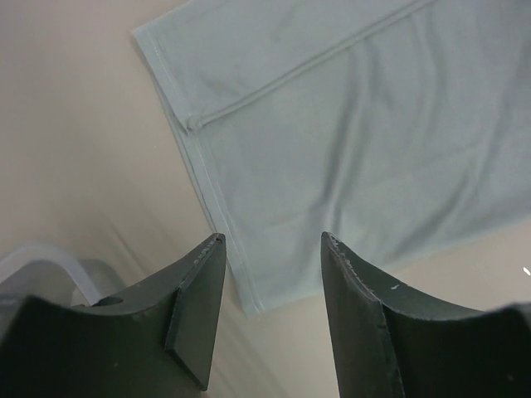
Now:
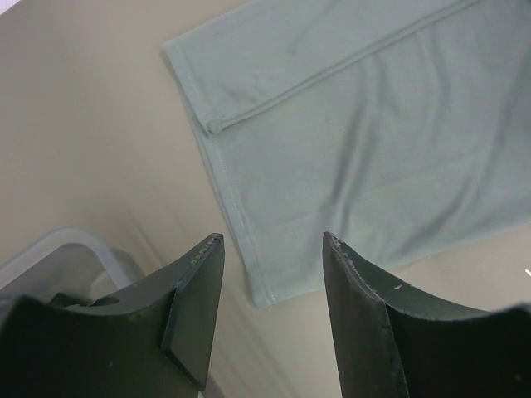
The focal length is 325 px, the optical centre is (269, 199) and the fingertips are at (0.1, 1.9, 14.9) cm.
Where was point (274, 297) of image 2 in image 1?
[263, 305]
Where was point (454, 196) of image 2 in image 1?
[451, 194]
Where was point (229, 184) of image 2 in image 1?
[212, 185]
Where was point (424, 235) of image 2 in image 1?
[420, 235]
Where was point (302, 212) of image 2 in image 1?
[291, 214]
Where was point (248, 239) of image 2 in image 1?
[234, 243]
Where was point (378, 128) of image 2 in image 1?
[371, 121]
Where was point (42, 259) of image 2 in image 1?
[6, 280]
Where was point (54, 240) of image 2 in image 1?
[20, 257]
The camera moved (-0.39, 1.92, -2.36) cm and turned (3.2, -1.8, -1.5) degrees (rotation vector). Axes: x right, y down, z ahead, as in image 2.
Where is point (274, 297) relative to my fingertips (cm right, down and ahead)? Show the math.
Same point in image 1: (263, 305)
Lens distortion: small
Without the rotation = (263, 305) rotated by (-3.2, 1.8, 1.5) degrees = (270, 325)
Parallax in y = 325 - 297 = 28 px
Pixels from centre = 325 - 199 = 126 px
Depth = (focal length · move down - pixels from centre · move ahead) / parallax = (325 · 1.92 - 126 · (-2.36)) / 28 = (624 - (-297.36)) / 28 = 921.36 / 28 = 32.9 cm
Right of the camera = (x - centre x) · depth / focal length = (274 - 269) · 32.9 / 325 = 0.5 cm
Down from the camera = (y - centre y) · depth / focal length = (297 - 199) · 32.9 / 325 = 9.9 cm
Offset = (right, down, depth) - fingertips = (0.5, 9.9, 32.9) - (0.1, 1.9, 14.9) = (0.4, 8.0, 18.0) cm
Between the fingers? no
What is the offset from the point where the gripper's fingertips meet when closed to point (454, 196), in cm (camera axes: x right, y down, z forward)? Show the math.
Same point in image 1: (451, 194)
Lens distortion: small
Without the rotation = (451, 194) rotated by (-3.2, 1.8, 1.5) degrees = (465, 217)
Parallax in y = 217 - 196 = 21 px
Pixels from centre = 217 - 199 = 18 px
Depth = (focal length · move down - pixels from centre · move ahead) / parallax = (325 · 1.92 - 18 · (-2.36)) / 21 = (624 - (-42.48)) / 21 = 666.48 / 21 = 31.7 cm
Right of the camera ≈ 18.2 cm
Down from the camera ≈ -0.3 cm
Offset = (right, down, depth) - fingertips = (18.2, -0.3, 31.7) - (0.1, 1.9, 14.9) = (18.1, -2.2, 16.8) cm
Between the fingers? no
